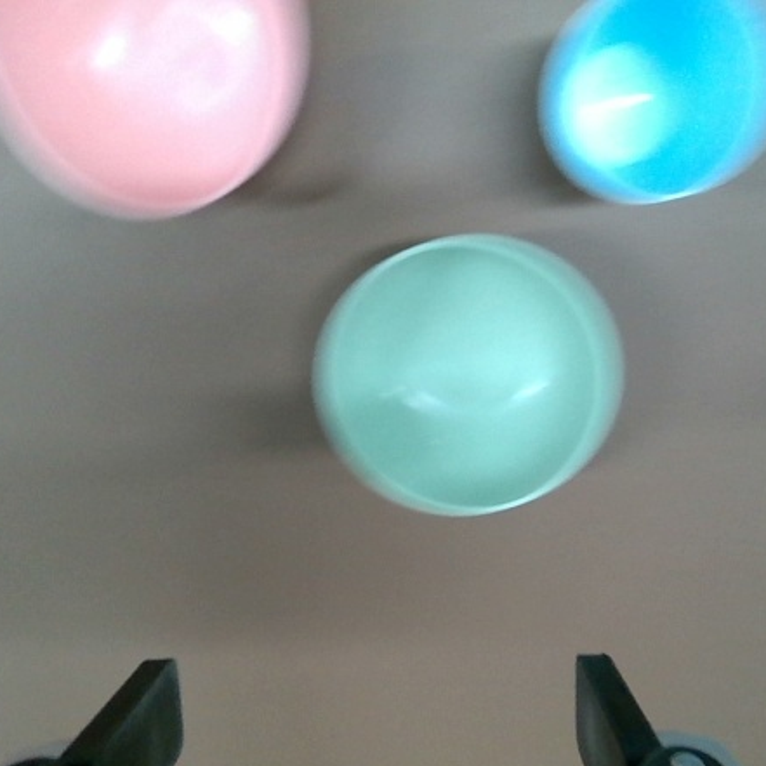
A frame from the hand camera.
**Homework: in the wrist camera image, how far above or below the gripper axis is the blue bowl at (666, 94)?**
Up 18.3 centimetres.

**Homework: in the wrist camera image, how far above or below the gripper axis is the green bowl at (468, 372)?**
Up 6.2 centimetres.

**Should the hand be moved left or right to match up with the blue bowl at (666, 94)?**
Right.

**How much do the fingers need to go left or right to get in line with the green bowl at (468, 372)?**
Right 3.5 centimetres.

